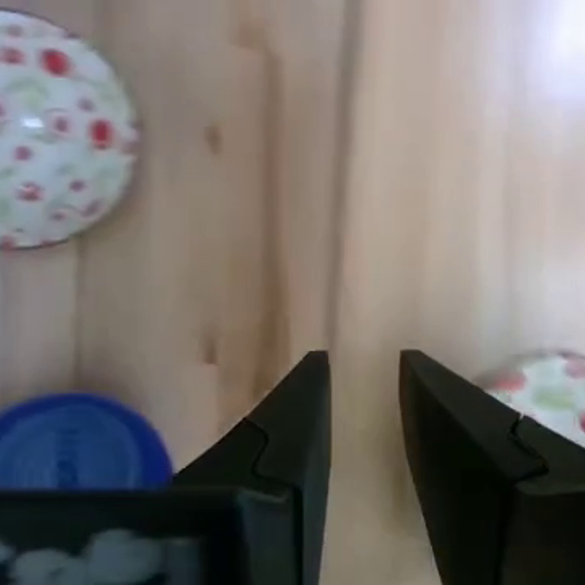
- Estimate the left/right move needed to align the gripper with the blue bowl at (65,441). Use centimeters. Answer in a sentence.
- The side offset from the fingertips to the blue bowl at (65,441) works out to 17.0 cm left.
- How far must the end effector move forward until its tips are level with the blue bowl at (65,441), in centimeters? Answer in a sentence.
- The along-axis distance from the fingertips to the blue bowl at (65,441) works out to 17.0 cm.
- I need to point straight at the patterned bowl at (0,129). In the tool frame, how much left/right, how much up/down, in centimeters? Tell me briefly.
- Move 20.1 cm left and 3.9 cm up.
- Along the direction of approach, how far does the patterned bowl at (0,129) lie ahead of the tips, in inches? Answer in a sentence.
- Ignoring sideways offset, the patterned bowl at (0,129) is ahead of the fingertips along the tool axis by 8.7 in.
